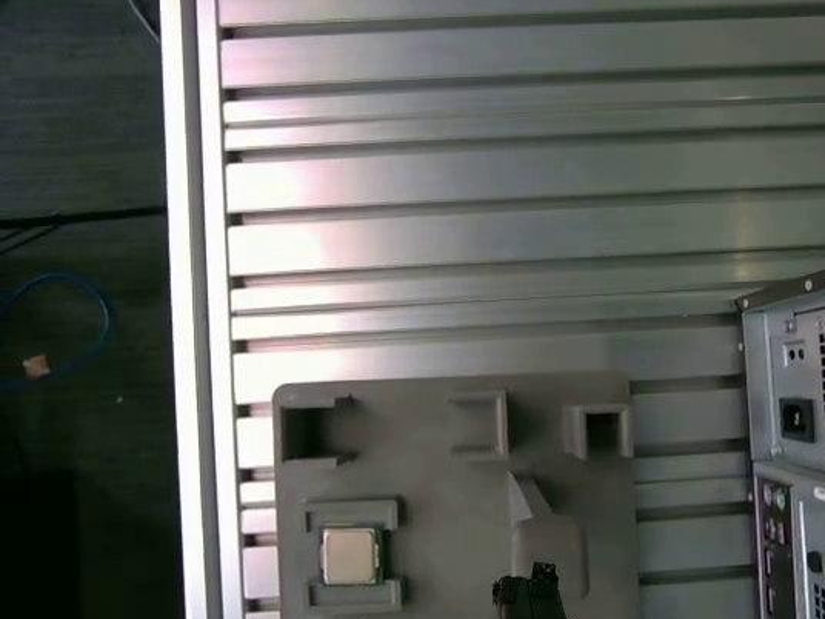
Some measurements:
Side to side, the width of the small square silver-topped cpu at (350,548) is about 0.034 m.
